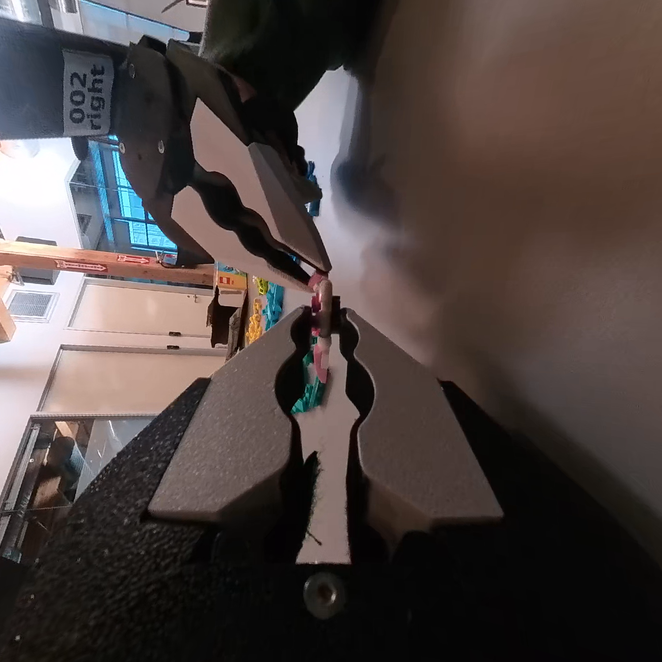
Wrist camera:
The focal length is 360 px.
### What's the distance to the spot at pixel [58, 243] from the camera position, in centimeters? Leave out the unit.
467.3

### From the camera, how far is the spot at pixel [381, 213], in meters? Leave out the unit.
0.187

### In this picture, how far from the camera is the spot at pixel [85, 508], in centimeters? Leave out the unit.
6.1

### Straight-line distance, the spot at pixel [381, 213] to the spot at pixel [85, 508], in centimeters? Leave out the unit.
17.0

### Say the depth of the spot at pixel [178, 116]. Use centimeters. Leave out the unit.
18.5

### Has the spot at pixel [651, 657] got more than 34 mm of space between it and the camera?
yes

